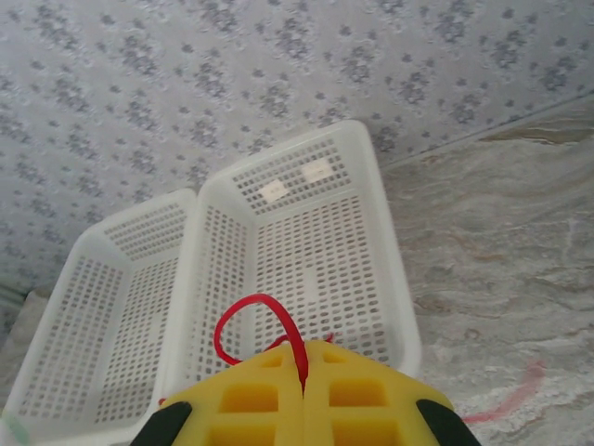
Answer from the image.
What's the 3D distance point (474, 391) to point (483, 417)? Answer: 2.3 cm
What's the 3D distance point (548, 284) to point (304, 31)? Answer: 38.0 cm
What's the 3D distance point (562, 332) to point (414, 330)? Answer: 16.1 cm
